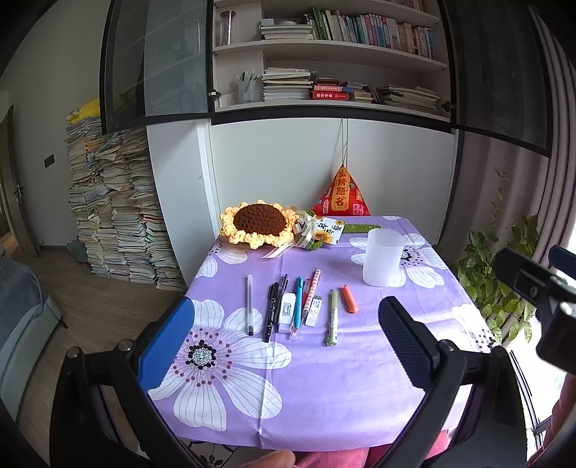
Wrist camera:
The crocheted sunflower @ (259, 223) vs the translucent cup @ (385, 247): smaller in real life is the translucent cup.
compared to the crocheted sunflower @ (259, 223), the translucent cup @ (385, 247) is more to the right in this shot.
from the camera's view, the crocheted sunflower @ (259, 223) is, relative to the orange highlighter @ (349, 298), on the left.
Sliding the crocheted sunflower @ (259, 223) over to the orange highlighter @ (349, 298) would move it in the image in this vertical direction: down.
